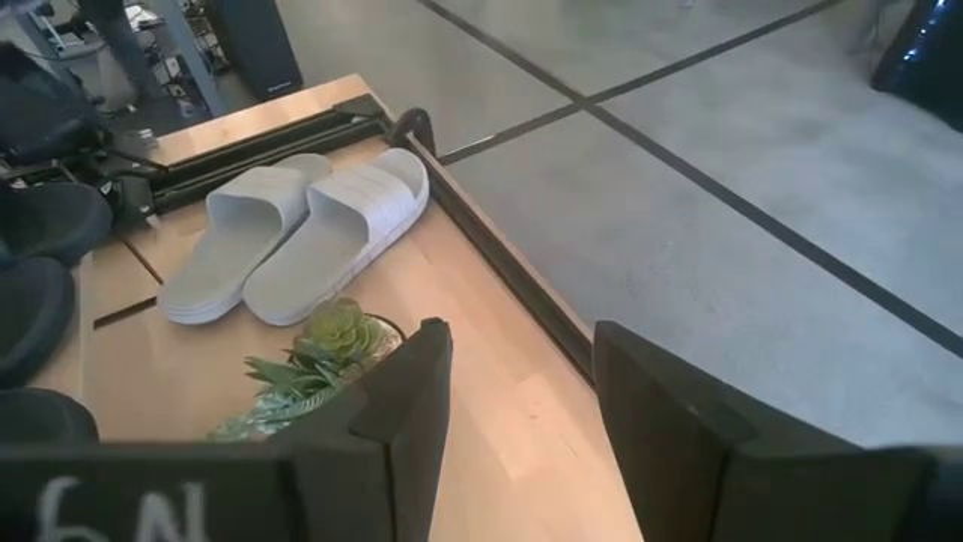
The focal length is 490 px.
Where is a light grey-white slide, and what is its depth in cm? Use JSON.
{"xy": [369, 200], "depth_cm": 52.0}
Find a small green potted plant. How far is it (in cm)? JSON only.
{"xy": [346, 341], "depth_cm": 38.2}
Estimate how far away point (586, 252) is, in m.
1.707
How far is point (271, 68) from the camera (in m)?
2.340
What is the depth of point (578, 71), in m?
2.604
